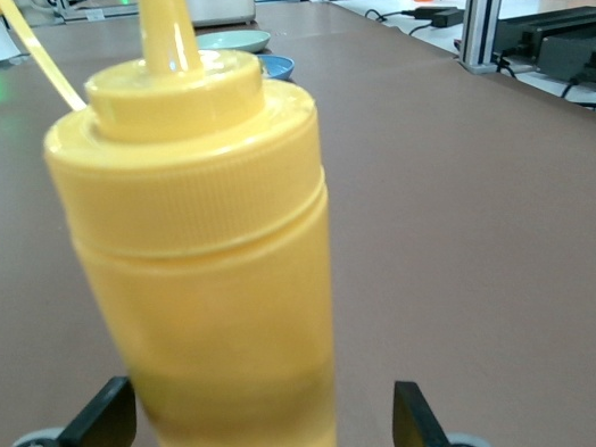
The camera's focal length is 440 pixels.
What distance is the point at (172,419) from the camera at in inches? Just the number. 4.7
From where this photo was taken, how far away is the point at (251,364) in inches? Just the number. 4.2
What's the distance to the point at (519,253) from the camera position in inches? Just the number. 12.1
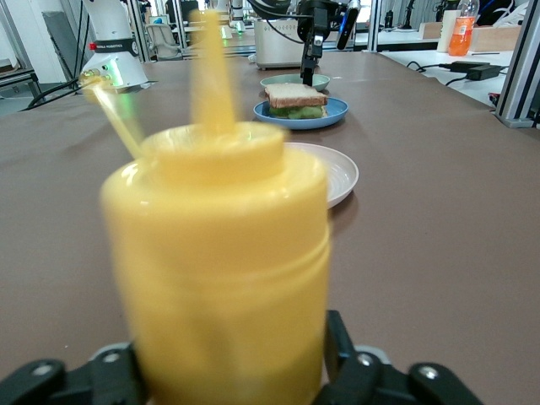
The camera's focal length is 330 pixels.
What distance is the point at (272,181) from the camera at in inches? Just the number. 3.8
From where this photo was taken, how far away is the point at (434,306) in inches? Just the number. 9.8
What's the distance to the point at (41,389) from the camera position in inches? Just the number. 3.7
